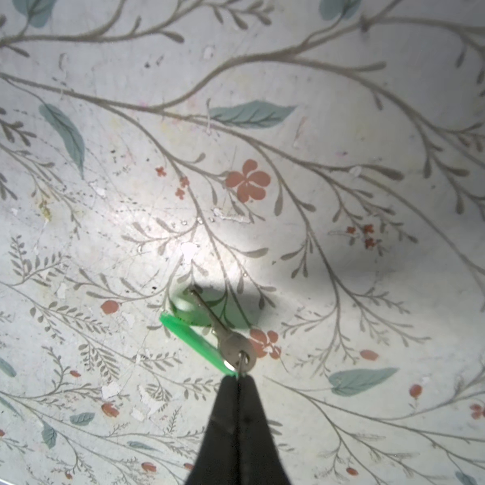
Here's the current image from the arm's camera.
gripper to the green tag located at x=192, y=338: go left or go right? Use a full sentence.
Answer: To center on the green tag located at x=192, y=338, the arm must translate left.
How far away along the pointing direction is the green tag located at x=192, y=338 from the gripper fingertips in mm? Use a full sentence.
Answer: The along-axis distance from the fingertips to the green tag located at x=192, y=338 works out to 33 millimeters.
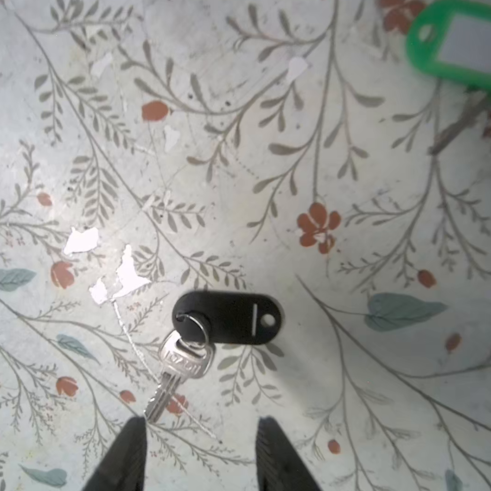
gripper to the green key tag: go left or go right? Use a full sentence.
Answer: To center on the green key tag, the arm must translate right.
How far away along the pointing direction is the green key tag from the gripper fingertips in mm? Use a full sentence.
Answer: The along-axis distance from the fingertips to the green key tag works out to 61 millimeters.
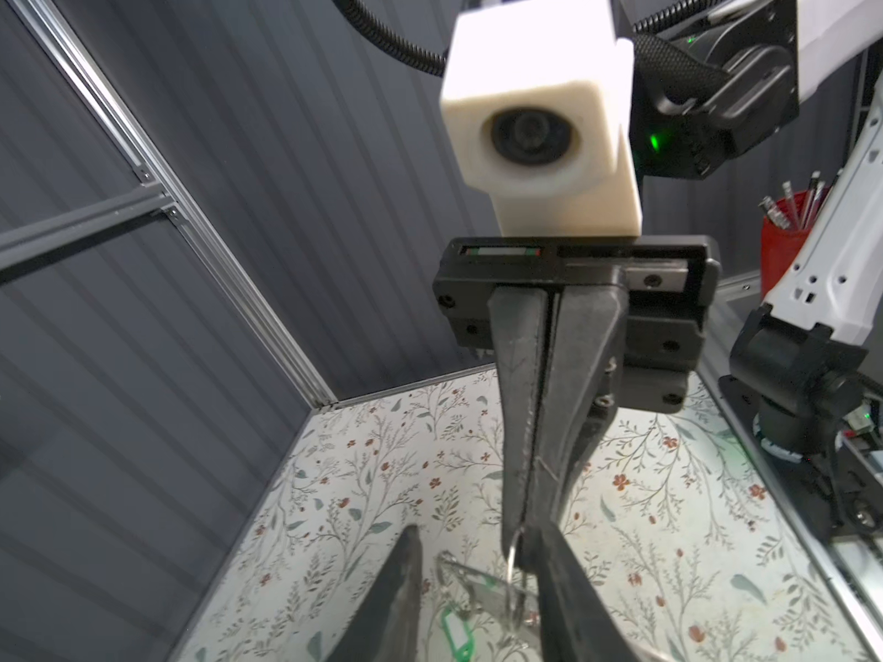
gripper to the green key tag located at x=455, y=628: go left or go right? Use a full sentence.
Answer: To center on the green key tag located at x=455, y=628, the arm must translate left.
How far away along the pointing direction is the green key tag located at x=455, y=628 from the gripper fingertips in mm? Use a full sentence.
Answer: The along-axis distance from the fingertips to the green key tag located at x=455, y=628 works out to 149 millimeters.
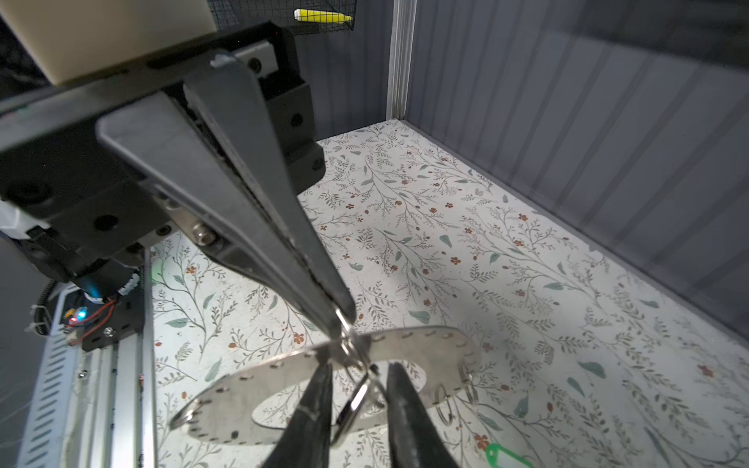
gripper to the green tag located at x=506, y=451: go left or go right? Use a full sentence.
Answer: To center on the green tag located at x=506, y=451, the arm must translate right.
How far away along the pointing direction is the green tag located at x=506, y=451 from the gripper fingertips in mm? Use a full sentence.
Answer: The along-axis distance from the fingertips to the green tag located at x=506, y=451 works out to 89 millimeters.
